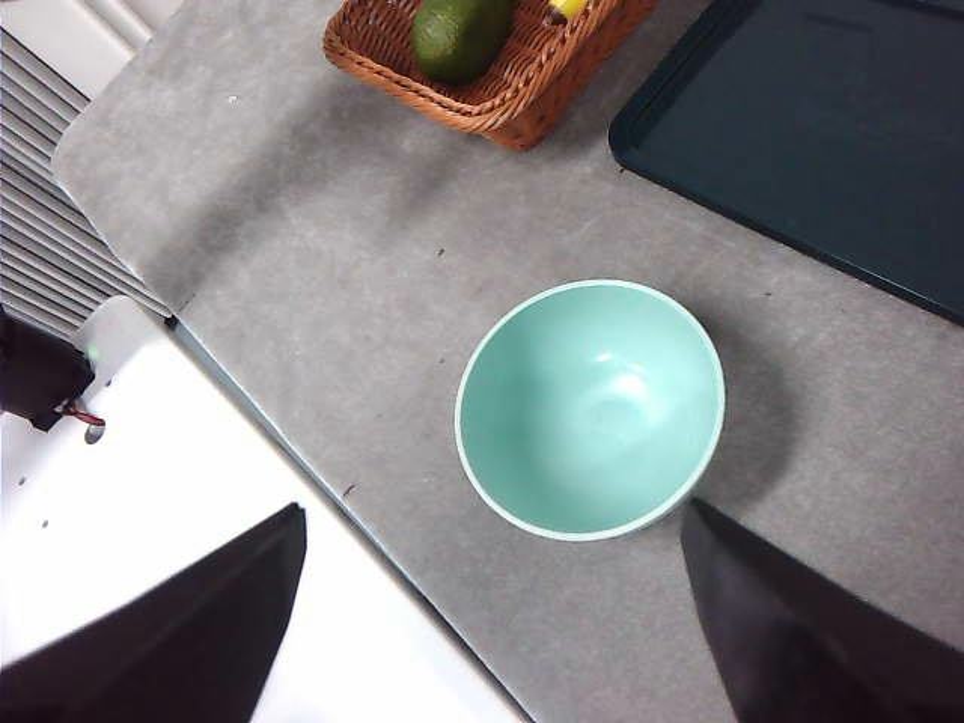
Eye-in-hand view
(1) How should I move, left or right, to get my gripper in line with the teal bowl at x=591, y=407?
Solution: right
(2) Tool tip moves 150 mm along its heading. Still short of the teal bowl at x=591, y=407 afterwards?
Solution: yes
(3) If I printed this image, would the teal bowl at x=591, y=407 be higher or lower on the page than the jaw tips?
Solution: higher
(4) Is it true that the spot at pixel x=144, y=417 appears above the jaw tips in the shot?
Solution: yes
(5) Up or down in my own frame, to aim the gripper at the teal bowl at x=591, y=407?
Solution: down
